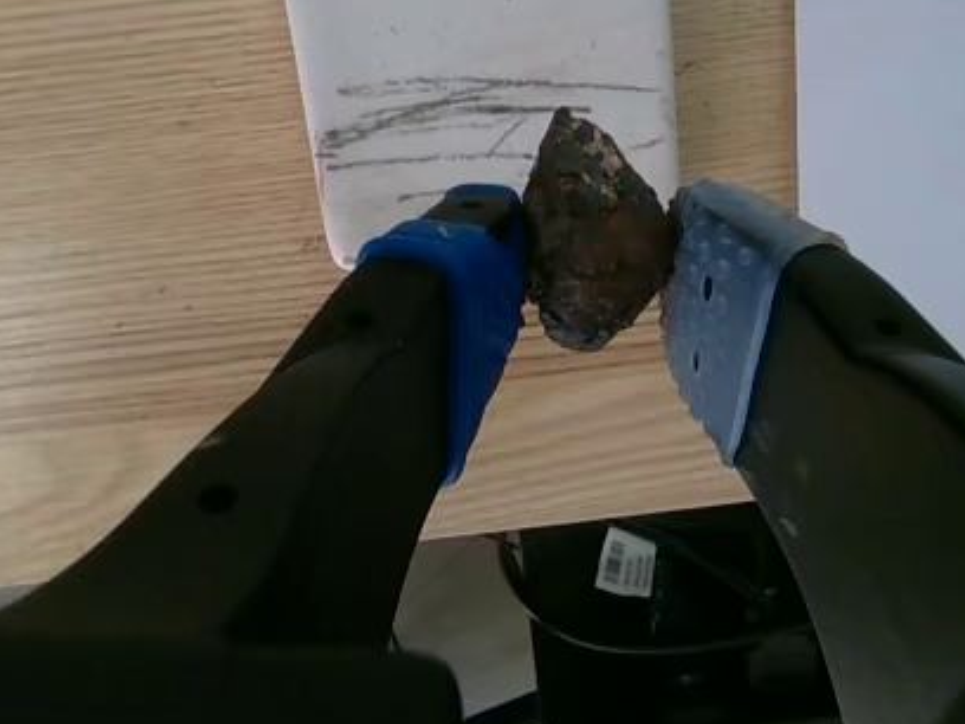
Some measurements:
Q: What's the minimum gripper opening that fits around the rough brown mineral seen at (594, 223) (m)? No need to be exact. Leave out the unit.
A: 0.02
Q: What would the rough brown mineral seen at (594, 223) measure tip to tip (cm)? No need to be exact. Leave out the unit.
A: 3
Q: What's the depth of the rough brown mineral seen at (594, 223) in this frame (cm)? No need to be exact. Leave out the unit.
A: 13
